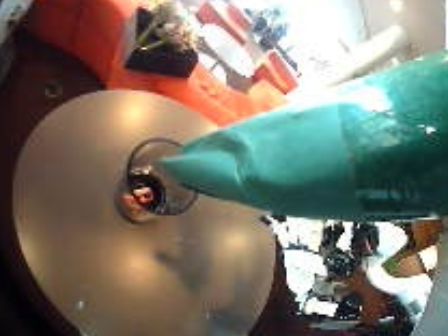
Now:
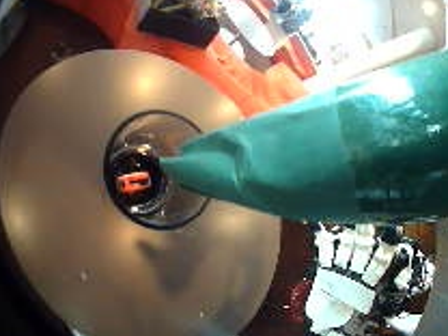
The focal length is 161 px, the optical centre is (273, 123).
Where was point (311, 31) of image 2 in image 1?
[289, 44]
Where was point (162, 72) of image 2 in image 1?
[153, 106]
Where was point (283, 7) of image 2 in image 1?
[260, 24]
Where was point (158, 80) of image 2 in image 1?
[152, 113]
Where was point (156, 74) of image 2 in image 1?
[149, 108]
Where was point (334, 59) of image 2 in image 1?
[315, 69]
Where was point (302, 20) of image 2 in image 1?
[279, 35]
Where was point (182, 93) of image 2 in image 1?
[173, 123]
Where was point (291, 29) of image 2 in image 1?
[269, 45]
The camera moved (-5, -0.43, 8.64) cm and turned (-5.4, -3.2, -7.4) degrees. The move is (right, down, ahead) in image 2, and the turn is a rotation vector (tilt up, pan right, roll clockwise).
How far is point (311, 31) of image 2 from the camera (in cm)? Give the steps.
In image 1: (289, 44)
Lens distortion: too large to triangulate
Depth by eye ≈ 472.8 cm
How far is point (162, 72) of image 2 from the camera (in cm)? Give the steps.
In image 1: (153, 106)
Lens distortion: too large to triangulate
Depth by eye ≈ 40.2 cm
